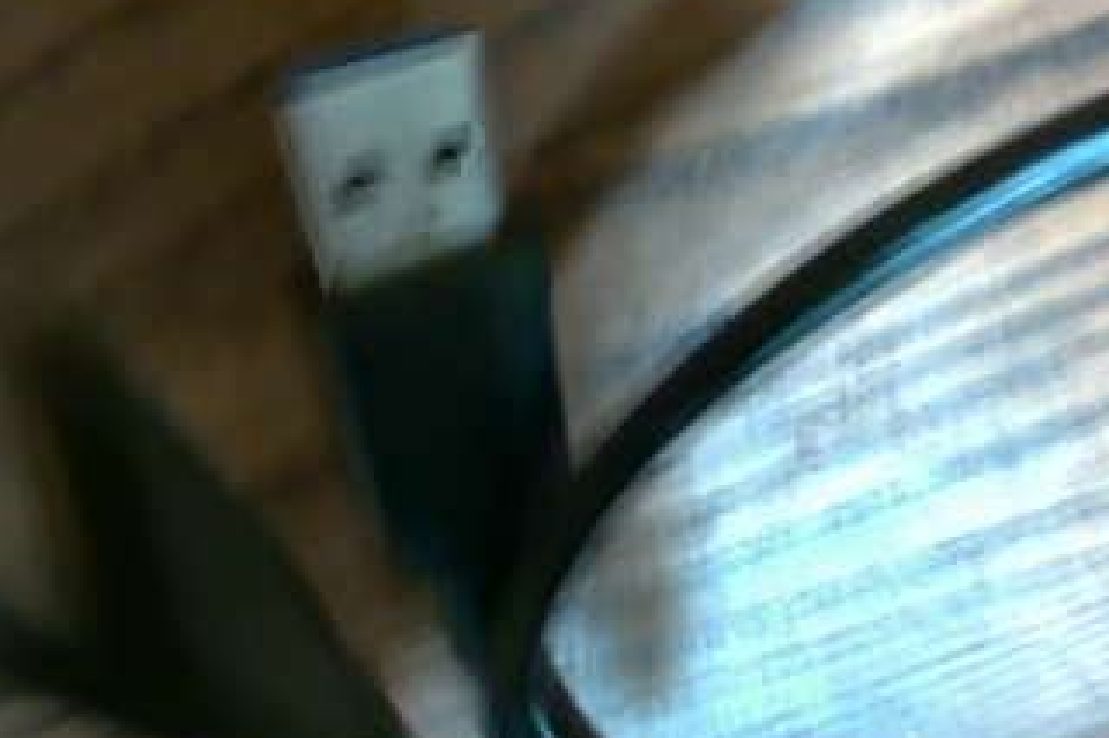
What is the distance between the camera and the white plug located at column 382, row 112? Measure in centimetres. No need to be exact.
Roughly 8 centimetres.
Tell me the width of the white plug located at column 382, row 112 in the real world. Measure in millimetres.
Roughly 14 millimetres.
